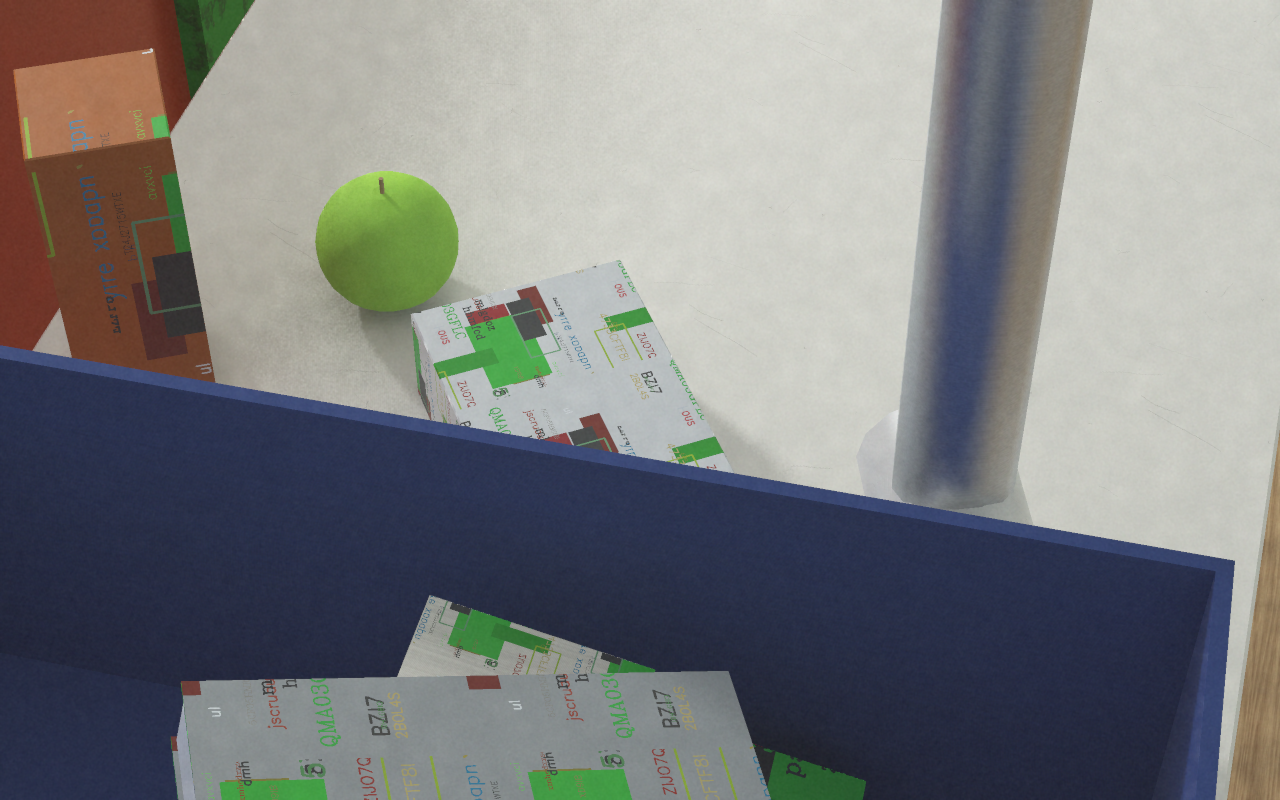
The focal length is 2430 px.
Between the spot at x=172, y=22 and the spot at x=89, y=519, the one lying at greater depth is the spot at x=172, y=22.
The estimated distance from the spot at x=172, y=22 to the box @ x=113, y=213 is 1.1 metres.
Out of the spot at x=475, y=329 and the spot at x=957, y=679, the one further from the camera is the spot at x=475, y=329.
In terms of distance to the camera, between the spot at x=295, y=706 and the box @ x=113, y=213 the larger belongs to the box @ x=113, y=213.
The camera sees the spot at x=376, y=275 at a depth of 1.3 metres.
The spot at x=875, y=410 has a depth from the camera of 1.3 metres.
